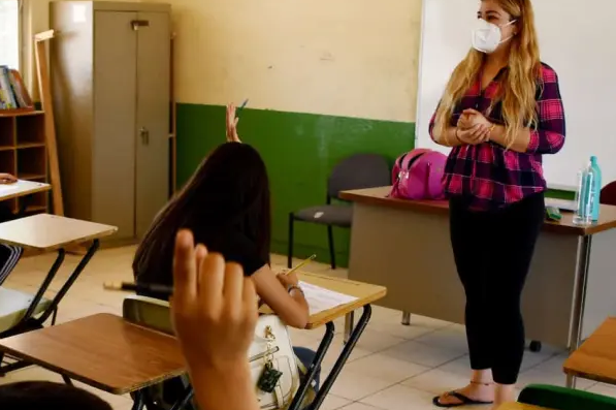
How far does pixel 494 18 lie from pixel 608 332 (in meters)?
1.45

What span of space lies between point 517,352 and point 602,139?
1970mm

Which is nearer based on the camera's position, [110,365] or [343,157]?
[110,365]

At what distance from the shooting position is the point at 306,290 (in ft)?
10.5

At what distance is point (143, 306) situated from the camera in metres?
2.79

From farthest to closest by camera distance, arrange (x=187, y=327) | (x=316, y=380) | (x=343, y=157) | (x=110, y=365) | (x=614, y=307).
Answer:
(x=343, y=157)
(x=614, y=307)
(x=316, y=380)
(x=110, y=365)
(x=187, y=327)

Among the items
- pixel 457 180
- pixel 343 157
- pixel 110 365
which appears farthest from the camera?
pixel 343 157

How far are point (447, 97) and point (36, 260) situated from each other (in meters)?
3.68

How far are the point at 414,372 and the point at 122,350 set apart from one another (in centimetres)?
235

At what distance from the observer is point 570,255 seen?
452 centimetres

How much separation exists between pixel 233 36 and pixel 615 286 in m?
3.38

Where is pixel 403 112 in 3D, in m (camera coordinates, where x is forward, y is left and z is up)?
(6.45, -0.57, 0.56)

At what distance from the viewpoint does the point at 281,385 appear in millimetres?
2990

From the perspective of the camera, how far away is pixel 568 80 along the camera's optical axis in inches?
227

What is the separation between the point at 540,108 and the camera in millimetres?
3875

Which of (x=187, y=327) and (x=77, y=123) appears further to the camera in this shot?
(x=77, y=123)

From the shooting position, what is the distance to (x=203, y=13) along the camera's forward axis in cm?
737

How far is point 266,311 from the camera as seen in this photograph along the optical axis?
9.45 feet

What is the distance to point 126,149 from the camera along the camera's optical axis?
23.6ft

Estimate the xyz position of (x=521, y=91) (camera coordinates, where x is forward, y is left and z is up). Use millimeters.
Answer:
(3809, -748, 397)

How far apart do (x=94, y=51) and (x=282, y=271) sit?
4.15 meters

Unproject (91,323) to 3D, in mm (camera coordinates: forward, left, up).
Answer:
(2817, 604, -330)

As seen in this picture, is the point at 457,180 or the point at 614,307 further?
the point at 614,307
